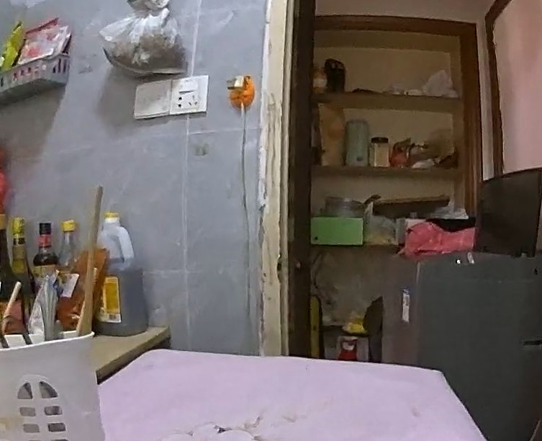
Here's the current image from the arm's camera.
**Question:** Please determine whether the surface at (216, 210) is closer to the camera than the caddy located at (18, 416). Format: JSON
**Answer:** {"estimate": false}

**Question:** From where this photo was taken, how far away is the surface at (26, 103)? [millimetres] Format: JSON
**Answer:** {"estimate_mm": 1027}

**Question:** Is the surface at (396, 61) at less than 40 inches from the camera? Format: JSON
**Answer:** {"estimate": false}

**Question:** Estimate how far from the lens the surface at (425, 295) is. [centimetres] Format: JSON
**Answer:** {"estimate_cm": 118.6}

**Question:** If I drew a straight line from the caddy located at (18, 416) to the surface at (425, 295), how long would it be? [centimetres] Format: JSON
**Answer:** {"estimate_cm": 111.1}

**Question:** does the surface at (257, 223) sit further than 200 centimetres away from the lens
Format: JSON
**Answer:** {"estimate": false}

